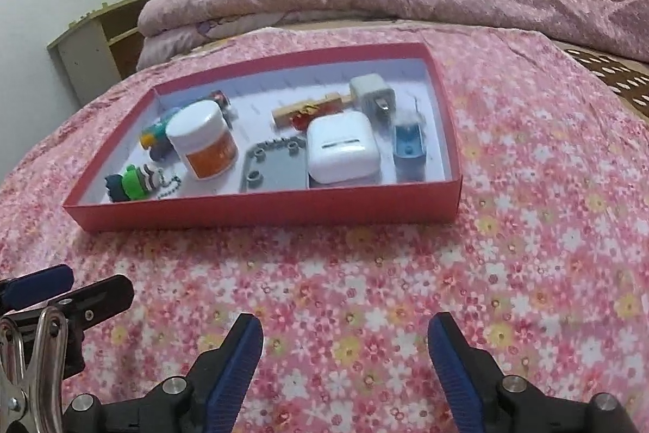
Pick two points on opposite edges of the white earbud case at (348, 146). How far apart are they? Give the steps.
True size ~ 4.1 cm
Edge pixels: (307, 150), (376, 144)
Apparent size = sqrt((376 - 307)**2 + (150 - 144)**2) = 69 px
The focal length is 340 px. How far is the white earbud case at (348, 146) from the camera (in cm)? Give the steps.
Depth = focal length * true size / apparent size = 340 * 4.1 / 69 = 20.2 cm
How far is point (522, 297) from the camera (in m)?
0.14
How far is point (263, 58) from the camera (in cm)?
27.3
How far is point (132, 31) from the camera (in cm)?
109.4
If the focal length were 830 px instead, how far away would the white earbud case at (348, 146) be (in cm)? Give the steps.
Depth = focal length * true size / apparent size = 830 * 4.1 / 69 = 49.3 cm
